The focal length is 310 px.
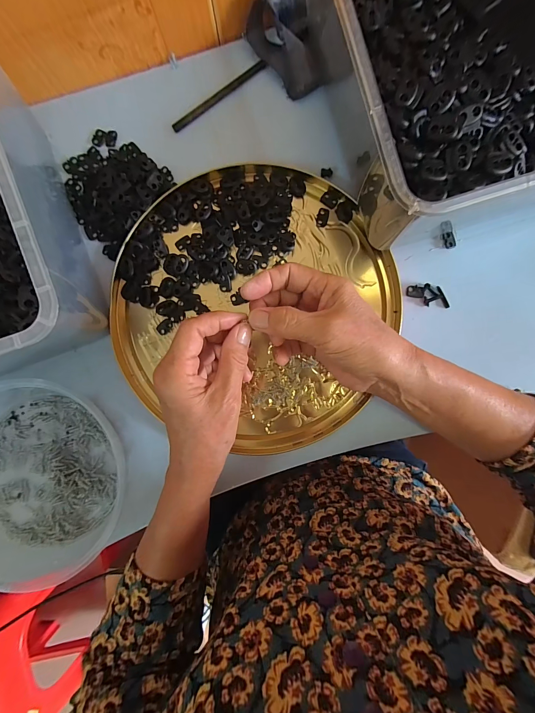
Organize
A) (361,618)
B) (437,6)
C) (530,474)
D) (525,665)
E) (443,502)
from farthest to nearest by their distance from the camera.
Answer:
(443,502), (437,6), (530,474), (361,618), (525,665)

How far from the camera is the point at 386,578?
0.706ft

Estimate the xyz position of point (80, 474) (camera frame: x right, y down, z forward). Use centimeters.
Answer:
(-19.3, 12.2, 31.6)

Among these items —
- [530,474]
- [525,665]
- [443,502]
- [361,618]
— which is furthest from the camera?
[443,502]

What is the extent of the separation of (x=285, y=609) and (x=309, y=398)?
0.177 m

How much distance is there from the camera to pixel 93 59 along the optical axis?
1.045ft

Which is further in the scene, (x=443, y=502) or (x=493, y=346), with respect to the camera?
(x=443, y=502)

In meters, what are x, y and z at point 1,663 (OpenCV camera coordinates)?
(-0.511, 0.591, 0.589)

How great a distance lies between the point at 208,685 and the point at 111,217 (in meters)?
0.393

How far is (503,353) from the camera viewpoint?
328 mm

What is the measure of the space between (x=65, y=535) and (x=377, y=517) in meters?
0.318

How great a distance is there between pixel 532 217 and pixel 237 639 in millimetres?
449

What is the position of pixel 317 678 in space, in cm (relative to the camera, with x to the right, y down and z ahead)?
(2.9, 18.3, 17.4)

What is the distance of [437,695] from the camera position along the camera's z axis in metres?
0.154

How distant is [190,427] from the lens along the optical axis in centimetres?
22.0

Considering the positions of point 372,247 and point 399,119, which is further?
point 372,247

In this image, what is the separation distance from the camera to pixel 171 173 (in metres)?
0.338

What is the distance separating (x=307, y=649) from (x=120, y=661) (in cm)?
16.5

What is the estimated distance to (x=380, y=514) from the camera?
12.01 inches

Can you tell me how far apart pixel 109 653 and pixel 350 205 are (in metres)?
0.463

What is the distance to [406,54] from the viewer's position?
26.7cm

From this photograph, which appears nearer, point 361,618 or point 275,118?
point 361,618

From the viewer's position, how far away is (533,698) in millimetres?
141
